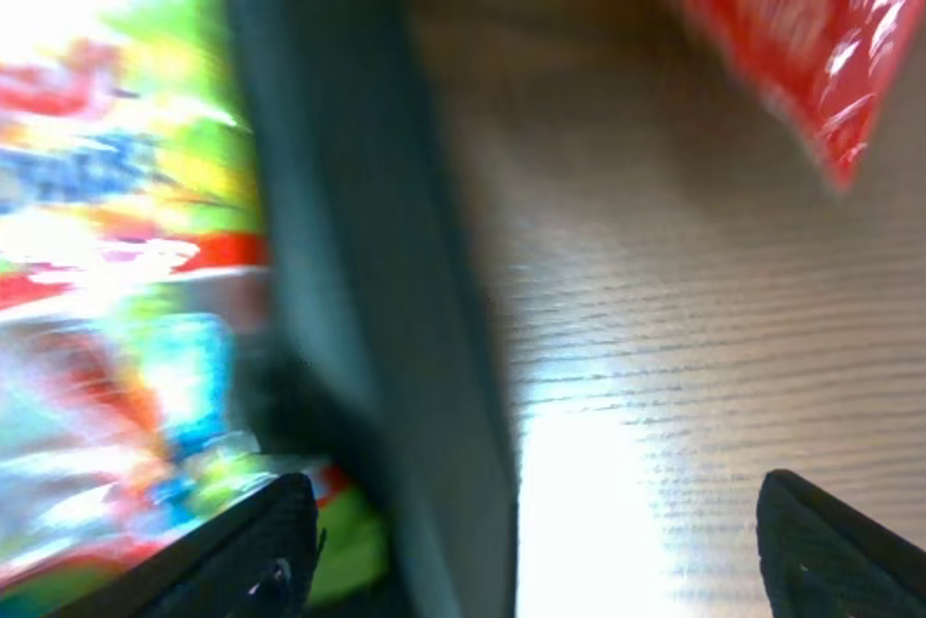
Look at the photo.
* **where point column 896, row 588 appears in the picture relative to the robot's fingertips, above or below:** Below
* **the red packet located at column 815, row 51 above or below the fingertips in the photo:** Above
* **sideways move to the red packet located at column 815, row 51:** Right: 5.2 centimetres
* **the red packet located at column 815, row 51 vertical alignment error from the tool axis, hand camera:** Up: 7.2 centimetres
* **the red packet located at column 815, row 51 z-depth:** 10.3 centimetres
